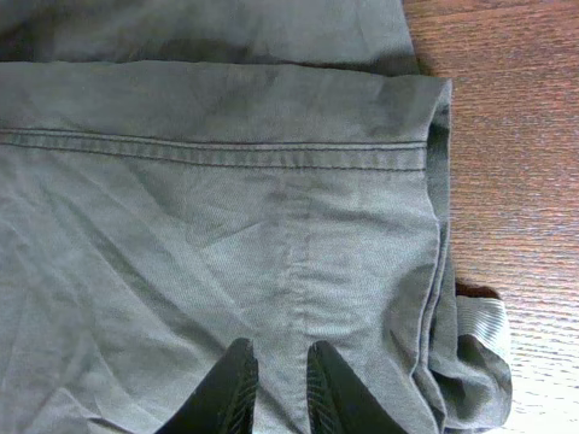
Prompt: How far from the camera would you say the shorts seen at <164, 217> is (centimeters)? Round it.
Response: 19

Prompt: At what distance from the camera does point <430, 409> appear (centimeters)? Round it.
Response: 17

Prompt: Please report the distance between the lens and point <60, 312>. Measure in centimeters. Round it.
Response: 23

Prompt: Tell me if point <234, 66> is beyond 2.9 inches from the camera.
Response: Yes.

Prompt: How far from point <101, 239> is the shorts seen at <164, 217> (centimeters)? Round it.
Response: 4

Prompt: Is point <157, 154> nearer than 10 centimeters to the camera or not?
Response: No.

